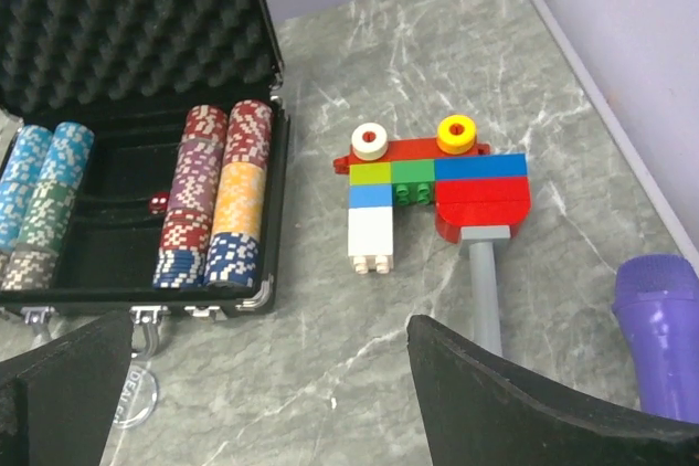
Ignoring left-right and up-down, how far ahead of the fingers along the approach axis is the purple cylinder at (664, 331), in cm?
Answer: Approximately 6.9 cm.
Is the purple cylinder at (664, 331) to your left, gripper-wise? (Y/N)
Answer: N.
